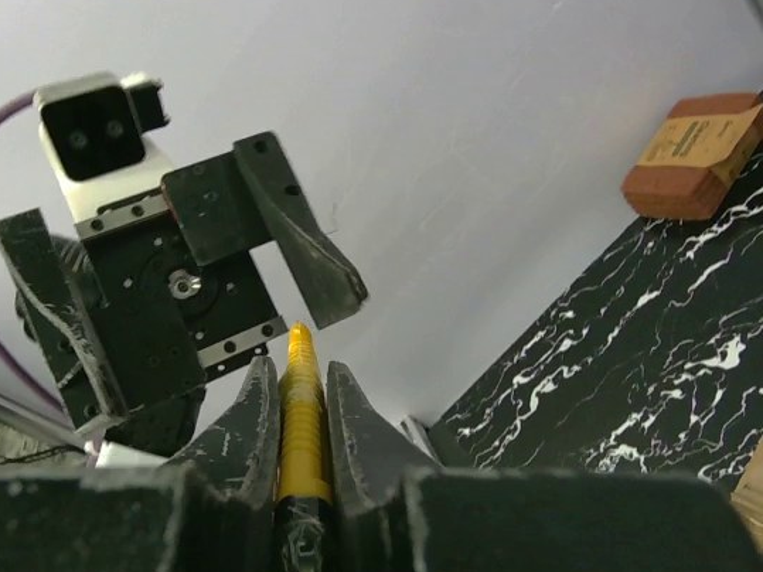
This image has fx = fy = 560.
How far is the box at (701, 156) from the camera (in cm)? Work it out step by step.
True span ≈ 11.3 cm
Edges: (659, 129), (734, 178)
Span in the image = √((734 - 659)² + (178 - 129)²) = 90 px
Distance = focal length · true span / span in the image = 560 · 11.3 / 90 = 70.3 cm
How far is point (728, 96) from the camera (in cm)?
66.7
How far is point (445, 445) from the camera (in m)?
0.79
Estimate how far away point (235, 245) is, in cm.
26.6
